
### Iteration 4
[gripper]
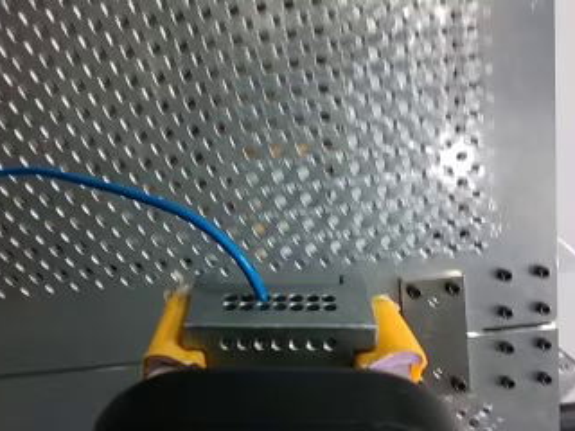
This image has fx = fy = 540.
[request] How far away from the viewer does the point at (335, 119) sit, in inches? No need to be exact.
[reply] 16 in

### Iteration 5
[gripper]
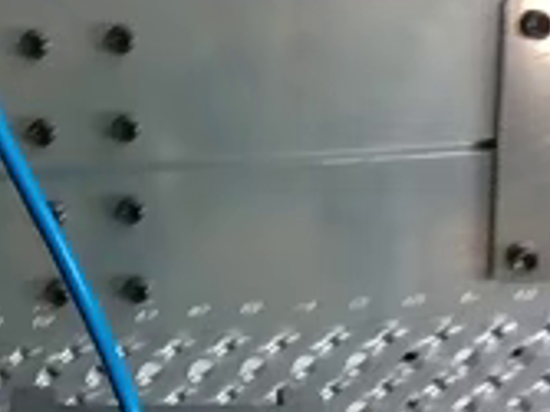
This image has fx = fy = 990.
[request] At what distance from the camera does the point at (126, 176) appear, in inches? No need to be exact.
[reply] 14 in
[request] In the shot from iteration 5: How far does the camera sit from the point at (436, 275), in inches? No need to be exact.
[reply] 15 in

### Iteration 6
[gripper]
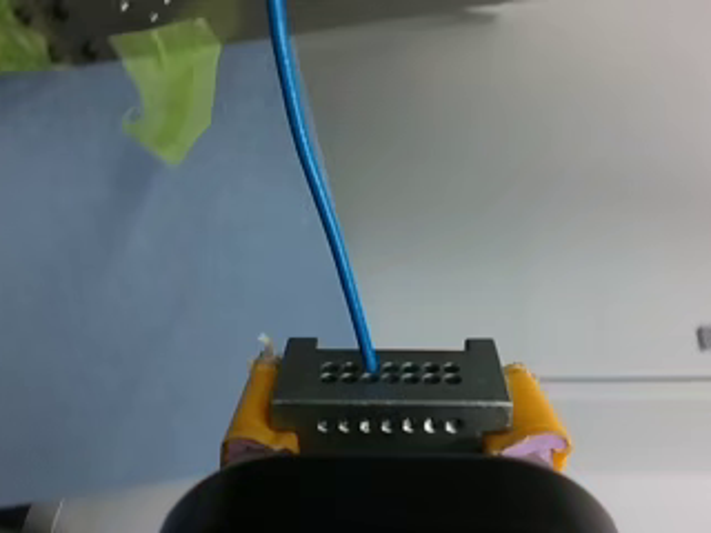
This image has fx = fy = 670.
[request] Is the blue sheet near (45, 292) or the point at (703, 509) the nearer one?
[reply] the blue sheet near (45, 292)
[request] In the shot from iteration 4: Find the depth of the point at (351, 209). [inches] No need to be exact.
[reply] 17 in

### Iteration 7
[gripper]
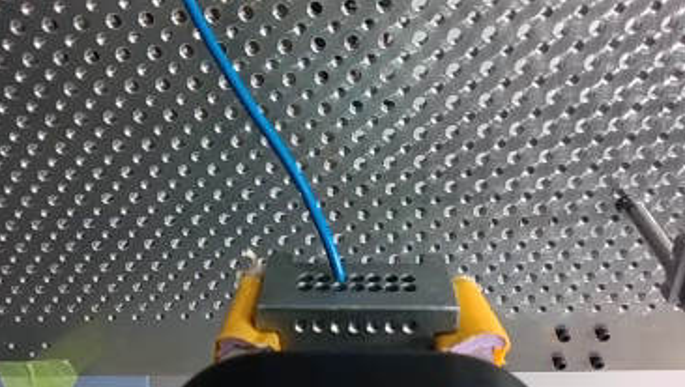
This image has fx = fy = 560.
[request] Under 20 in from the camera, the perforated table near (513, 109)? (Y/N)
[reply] Y
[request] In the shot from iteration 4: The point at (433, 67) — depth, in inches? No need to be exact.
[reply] 16 in
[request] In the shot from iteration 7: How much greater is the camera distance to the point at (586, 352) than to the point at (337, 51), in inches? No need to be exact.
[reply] 4 in
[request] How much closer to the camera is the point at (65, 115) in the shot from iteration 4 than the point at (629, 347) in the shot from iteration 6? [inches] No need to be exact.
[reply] 12 in
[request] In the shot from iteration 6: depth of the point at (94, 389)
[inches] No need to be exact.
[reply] 30 in
